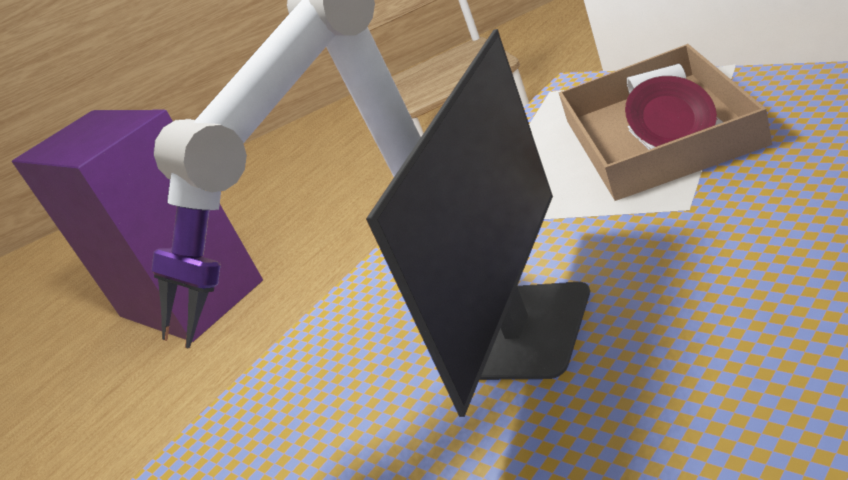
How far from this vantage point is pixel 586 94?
6.115 feet

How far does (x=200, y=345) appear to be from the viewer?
293.0 centimetres

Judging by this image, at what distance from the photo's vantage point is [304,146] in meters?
4.171

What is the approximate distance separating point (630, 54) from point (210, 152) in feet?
4.774

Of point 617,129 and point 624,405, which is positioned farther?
point 617,129

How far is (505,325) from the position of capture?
1.304 metres

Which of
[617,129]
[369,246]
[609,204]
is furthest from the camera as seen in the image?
[369,246]

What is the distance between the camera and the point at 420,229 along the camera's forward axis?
103.8cm

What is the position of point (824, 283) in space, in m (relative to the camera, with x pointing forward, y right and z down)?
(1.184, 0.570, 0.062)

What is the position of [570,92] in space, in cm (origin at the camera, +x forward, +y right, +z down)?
(185.9, 32.7, -32.9)

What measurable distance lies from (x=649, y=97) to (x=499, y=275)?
634mm

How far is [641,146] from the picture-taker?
168.0 centimetres

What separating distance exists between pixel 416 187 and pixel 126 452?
6.268ft

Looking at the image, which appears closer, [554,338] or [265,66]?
[265,66]

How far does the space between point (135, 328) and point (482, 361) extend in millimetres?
2381

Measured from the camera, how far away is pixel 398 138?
1315mm

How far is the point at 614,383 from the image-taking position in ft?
3.841

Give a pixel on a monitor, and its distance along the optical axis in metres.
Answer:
(478,238), 1.186 metres
